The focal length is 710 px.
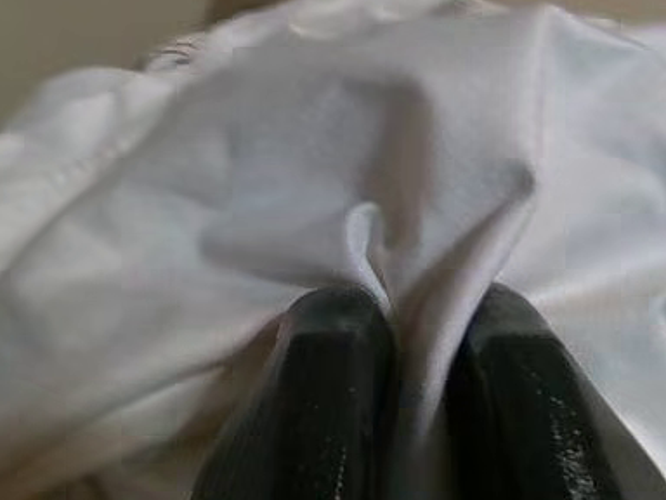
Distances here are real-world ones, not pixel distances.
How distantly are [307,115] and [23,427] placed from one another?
68 mm

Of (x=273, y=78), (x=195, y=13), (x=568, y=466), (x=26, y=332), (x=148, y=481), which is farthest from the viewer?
(x=195, y=13)

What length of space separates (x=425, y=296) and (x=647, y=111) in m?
0.064

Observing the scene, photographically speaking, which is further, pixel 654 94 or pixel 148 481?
pixel 654 94

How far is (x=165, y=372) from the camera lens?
4.02 inches

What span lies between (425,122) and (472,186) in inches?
0.54

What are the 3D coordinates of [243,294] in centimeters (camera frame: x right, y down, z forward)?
(-1.4, 0.7, 10.9)

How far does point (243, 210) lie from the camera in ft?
0.399

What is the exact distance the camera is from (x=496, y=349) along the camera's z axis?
0.074 meters

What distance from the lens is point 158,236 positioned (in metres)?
0.127

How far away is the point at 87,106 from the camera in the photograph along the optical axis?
176 millimetres

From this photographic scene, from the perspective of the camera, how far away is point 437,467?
0.076m

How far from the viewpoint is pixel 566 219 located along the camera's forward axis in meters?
0.109

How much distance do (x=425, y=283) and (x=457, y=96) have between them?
3.0 centimetres

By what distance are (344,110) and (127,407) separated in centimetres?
5.9

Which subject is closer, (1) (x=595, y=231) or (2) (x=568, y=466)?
(2) (x=568, y=466)

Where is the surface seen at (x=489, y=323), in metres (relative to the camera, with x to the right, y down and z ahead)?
(0.018, 0.008, 0.079)

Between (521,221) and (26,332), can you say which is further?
(26,332)

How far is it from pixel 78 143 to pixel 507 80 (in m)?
0.113

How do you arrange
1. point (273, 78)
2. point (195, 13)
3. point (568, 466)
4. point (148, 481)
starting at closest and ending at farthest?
point (568, 466), point (148, 481), point (273, 78), point (195, 13)

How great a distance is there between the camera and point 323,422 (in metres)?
0.064

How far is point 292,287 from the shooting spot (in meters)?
0.106

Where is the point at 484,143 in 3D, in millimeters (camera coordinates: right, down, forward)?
(22, -15, 100)
